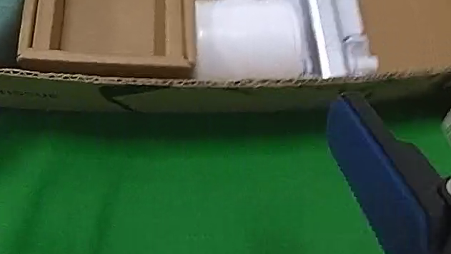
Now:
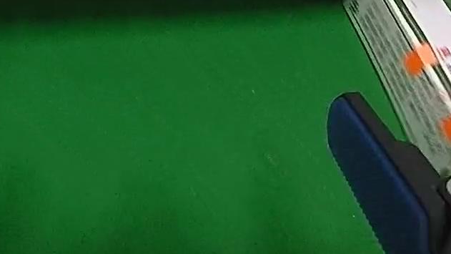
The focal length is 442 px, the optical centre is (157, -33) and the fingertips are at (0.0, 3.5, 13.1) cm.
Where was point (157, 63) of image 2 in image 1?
[271, 180]
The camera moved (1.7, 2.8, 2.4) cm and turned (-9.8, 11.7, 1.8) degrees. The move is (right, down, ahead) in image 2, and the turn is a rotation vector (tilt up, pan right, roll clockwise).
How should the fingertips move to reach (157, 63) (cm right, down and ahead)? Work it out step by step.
In image 1: (271, 180)
Lens distortion: too large to triangulate
Depth ≈ 21.1 cm
Right of the camera = (x − centre x) × depth / focal length = (157 − 157) × 21.1 / 442 = 0.0 cm
Down from the camera = (y − centre y) × depth / focal length = (63 − (-33)) × 21.1 / 442 = 4.6 cm
Offset = (right, down, depth) − fingertips = (0.0, 4.6, 21.1) − (0.0, 3.5, 13.1) = (0.0, 1.1, 8.0) cm
Between the fingers? no
